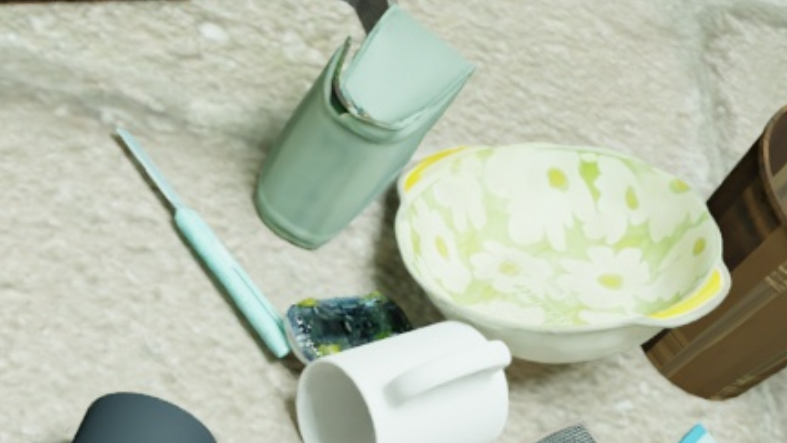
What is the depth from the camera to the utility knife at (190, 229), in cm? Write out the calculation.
Edge pixels: (118, 127), (289, 356)
Physical size across the line of sight ≈ 16.1 cm
Apparent size = √((289 − 118)² + (356 − 127)²) = 286 px
Focal length ≈ 1670 px
Depth = focal length × physical size ÷ apparent size = 1670 × 16.1 ÷ 286 = 94.0 cm
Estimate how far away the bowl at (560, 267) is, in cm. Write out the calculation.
Edge pixels: (399, 256), (723, 256)
Physical size across the line of sight ≈ 19.2 cm
Apparent size = 723 − 399 = 324 px
Depth = focal length × physical size ÷ apparent size = 1670 × 19.2 ÷ 324 = 99.0 cm
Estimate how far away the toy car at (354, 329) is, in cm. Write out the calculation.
Edge pixels: (288, 341), (398, 305)
Physical size across the line of sight ≈ 6.5 cm
Apparent size = √((398 − 288)² + (341 − 305)²) = 116 px
Depth = focal length × physical size ÷ apparent size = 1670 × 6.5 ÷ 116 = 93.6 cm
